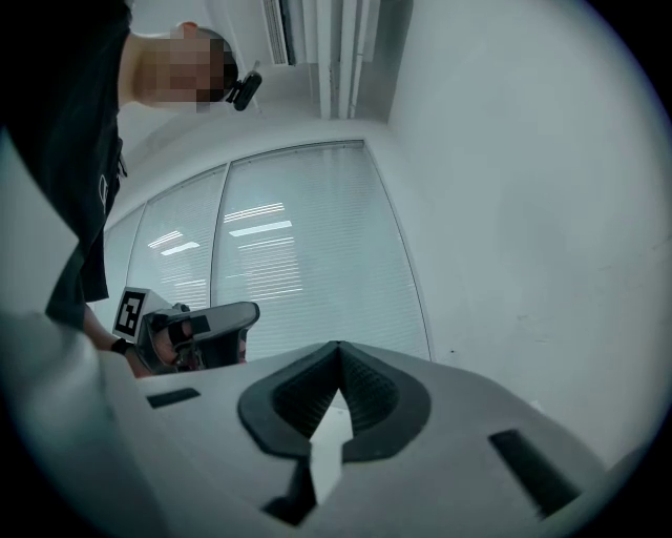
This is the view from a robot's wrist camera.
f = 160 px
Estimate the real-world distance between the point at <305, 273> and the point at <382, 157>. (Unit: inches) 39.7
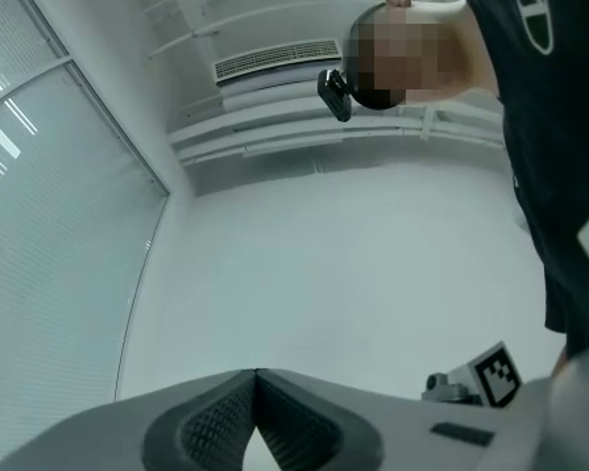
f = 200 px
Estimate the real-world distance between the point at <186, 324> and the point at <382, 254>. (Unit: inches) 51.1
